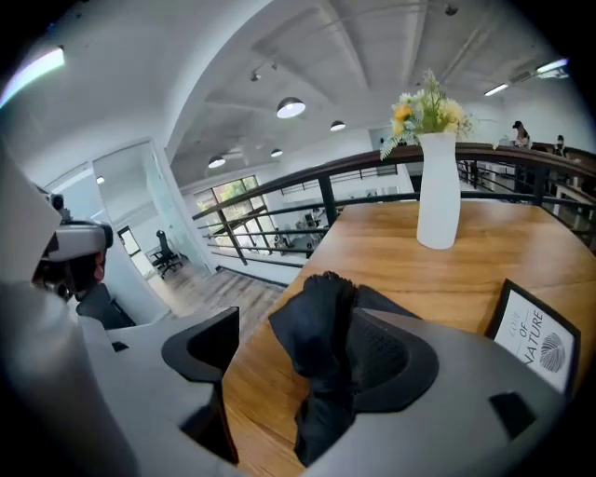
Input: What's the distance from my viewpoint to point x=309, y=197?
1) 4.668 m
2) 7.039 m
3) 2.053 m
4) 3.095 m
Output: 2) 7.039 m
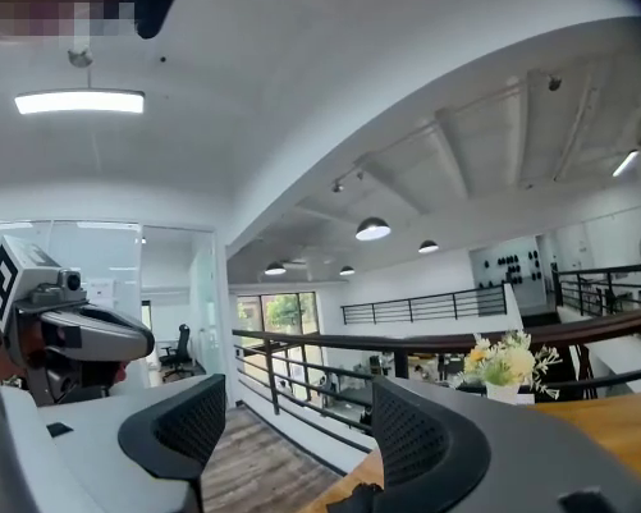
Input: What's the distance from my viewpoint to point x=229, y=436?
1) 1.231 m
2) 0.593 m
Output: 1) 1.231 m
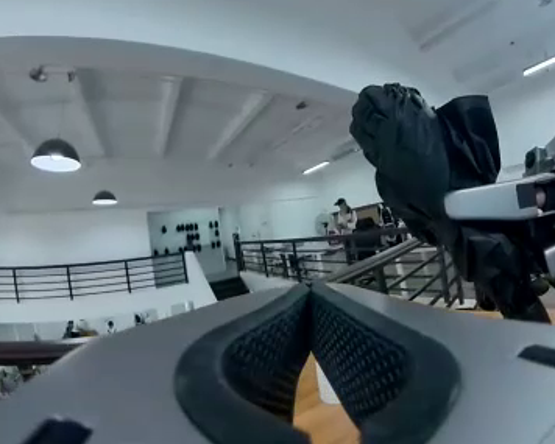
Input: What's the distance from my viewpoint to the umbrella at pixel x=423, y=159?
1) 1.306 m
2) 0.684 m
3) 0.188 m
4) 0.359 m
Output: 3) 0.188 m
